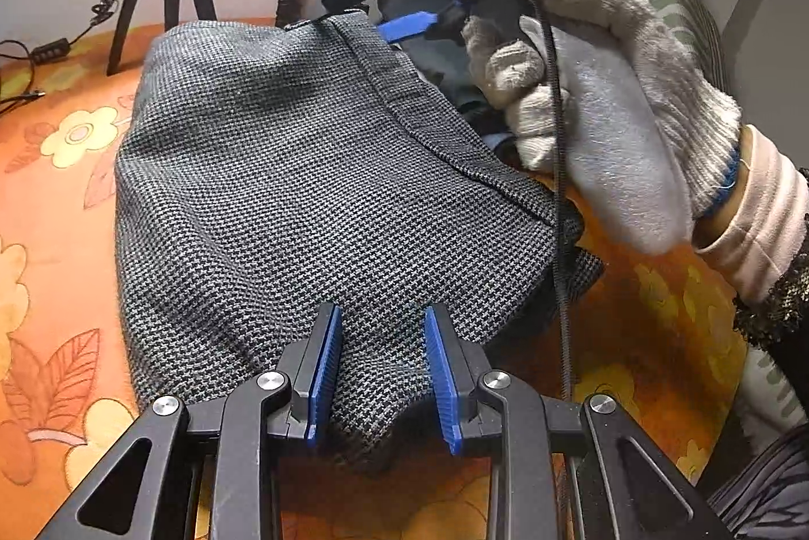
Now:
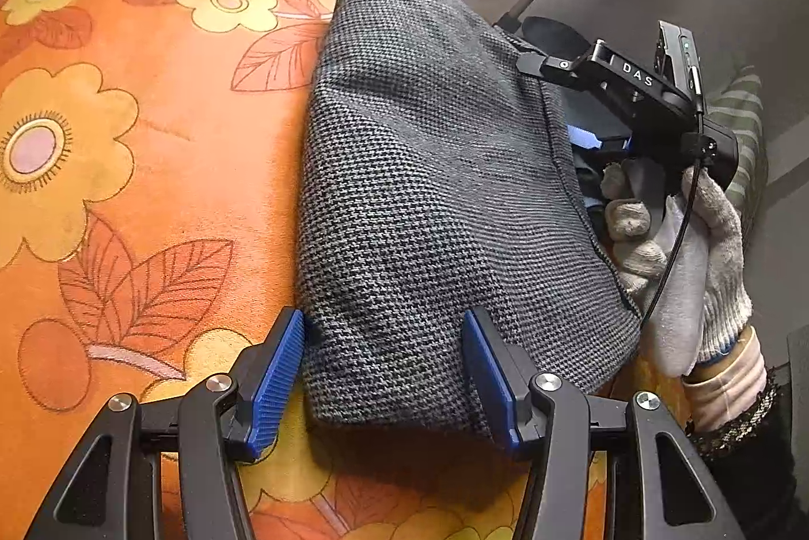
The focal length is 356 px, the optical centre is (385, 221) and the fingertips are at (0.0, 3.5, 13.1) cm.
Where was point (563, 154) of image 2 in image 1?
[400, 92]
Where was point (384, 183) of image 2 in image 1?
[157, 235]
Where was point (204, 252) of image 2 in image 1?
[81, 343]
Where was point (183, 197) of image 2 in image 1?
[62, 307]
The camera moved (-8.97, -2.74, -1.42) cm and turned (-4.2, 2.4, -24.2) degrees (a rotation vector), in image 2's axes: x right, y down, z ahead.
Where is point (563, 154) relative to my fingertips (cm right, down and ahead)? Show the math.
Same point in image 1: (400, 92)
Lens distortion: too large to triangulate
Depth by eye ~ 23.8 cm
Right of the camera ~ 13.3 cm
Down from the camera ~ -5.0 cm
From the fingertips = (right, down, depth) - fingertips = (13.3, -5.0, 23.8) - (0.0, 3.5, 13.1) = (13.3, -8.5, 10.7) cm
Between the fingers? no
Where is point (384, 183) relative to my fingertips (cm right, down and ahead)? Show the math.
Same point in image 1: (157, 235)
Lens distortion: too large to triangulate
Depth by eye ~ 13.2 cm
Right of the camera = (x - centre x) * depth / focal length = (384 - 385) * 13.2 / 356 = 0.0 cm
Down from the camera = (y - centre y) * depth / focal length = (183 - 221) * 13.2 / 356 = -1.4 cm
From the fingertips = (right, down, depth) - fingertips = (0.0, -1.4, 13.2) - (0.0, 3.5, 13.1) = (0.0, -4.9, 0.1) cm
Between the fingers? no
